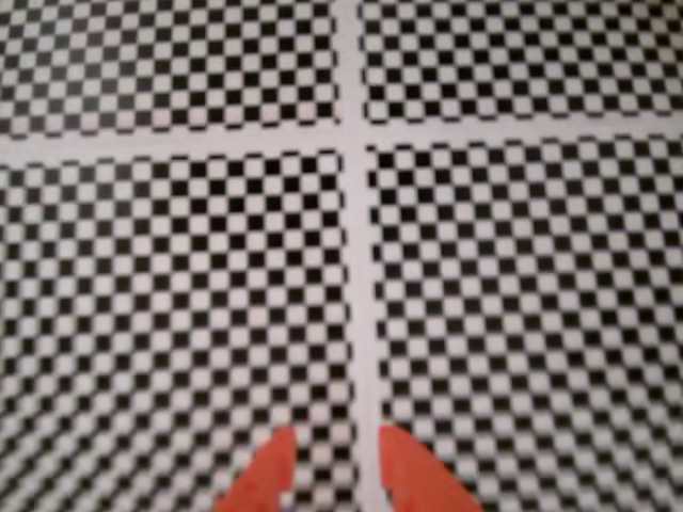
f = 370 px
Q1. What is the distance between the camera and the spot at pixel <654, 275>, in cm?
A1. 12.9 cm

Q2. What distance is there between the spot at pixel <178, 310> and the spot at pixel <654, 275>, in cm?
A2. 16.5 cm

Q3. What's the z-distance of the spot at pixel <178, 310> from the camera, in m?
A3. 0.125 m

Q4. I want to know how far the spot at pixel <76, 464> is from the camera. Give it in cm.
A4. 12.1 cm

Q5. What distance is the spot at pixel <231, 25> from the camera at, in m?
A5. 0.130 m

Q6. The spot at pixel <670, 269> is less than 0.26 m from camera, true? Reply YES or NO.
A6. YES

